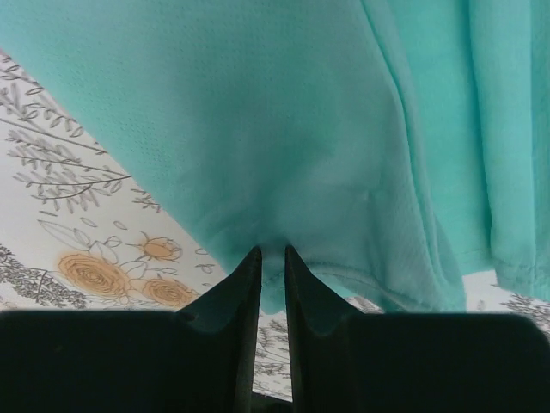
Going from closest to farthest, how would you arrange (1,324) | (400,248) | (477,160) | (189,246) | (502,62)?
(1,324) → (502,62) → (477,160) → (400,248) → (189,246)

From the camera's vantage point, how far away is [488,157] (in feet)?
0.356

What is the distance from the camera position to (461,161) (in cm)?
11.3

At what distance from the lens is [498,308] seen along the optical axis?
158 millimetres

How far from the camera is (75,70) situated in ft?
0.348

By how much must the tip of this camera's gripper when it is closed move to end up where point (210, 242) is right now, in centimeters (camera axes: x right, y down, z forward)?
(-2.8, -0.5, 0.3)

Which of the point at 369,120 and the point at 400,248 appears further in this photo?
the point at 400,248

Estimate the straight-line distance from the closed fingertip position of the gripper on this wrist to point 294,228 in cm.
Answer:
1.7

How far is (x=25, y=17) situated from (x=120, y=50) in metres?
0.026

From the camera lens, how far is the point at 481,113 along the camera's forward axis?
0.333 ft

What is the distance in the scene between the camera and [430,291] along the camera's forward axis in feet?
0.486

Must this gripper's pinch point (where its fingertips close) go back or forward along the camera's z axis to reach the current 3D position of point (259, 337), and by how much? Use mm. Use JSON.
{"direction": "forward", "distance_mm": 61}

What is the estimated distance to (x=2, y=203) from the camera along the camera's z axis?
154 millimetres

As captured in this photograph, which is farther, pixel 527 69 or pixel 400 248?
pixel 400 248

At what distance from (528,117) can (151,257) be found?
160mm

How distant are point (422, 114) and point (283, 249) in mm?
79

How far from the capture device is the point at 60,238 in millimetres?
166

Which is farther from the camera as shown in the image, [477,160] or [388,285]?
[388,285]

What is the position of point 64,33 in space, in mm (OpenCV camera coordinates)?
(-62, -52, 98)

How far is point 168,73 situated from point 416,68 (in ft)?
0.243

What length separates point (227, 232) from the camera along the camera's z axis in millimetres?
148

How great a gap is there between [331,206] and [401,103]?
0.150ft

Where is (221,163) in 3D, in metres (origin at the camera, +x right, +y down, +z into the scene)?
(-0.020, -0.018, 0.126)

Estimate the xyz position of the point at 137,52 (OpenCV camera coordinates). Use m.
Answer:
(-0.042, -0.047, 0.101)

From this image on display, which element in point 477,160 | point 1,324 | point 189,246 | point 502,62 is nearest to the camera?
point 1,324

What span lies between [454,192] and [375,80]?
51mm

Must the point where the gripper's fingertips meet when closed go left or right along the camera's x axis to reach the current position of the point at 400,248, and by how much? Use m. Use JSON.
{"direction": "right", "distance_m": 0.051}
